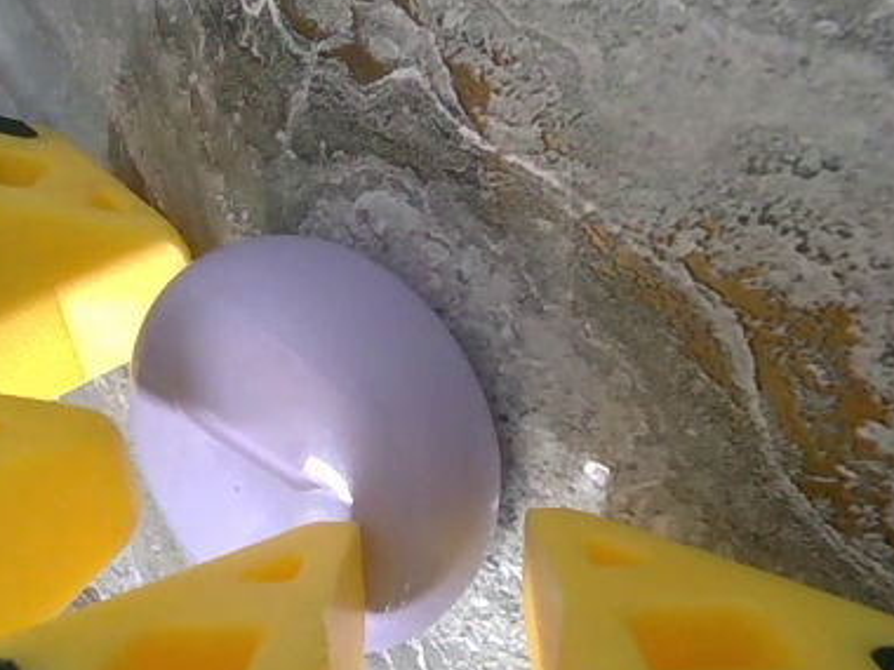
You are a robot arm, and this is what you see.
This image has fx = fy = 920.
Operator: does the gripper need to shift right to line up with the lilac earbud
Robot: no
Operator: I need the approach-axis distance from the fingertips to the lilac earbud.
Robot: 0.8 cm
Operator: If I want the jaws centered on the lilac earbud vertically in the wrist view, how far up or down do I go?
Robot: 1.4 cm up
